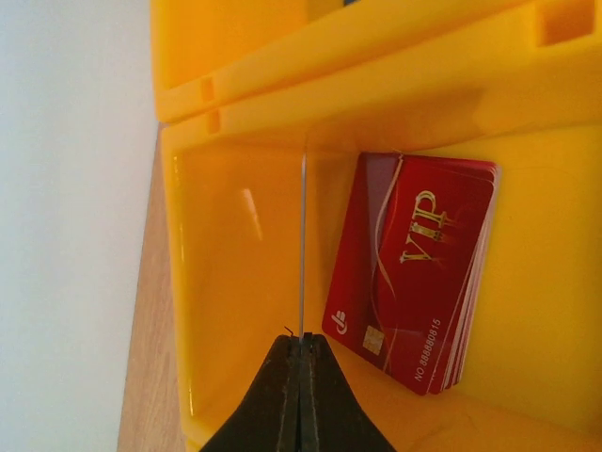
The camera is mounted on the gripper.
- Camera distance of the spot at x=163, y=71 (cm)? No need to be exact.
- Around 13 cm.
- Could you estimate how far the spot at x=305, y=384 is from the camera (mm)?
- 71 mm.
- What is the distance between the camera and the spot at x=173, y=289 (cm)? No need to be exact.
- Close to 14 cm.
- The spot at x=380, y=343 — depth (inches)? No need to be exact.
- The depth is 6 in.
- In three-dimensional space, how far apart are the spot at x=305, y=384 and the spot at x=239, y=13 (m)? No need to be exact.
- That's roughly 0.14 m.
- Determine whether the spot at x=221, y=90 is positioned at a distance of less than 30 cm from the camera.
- Yes.
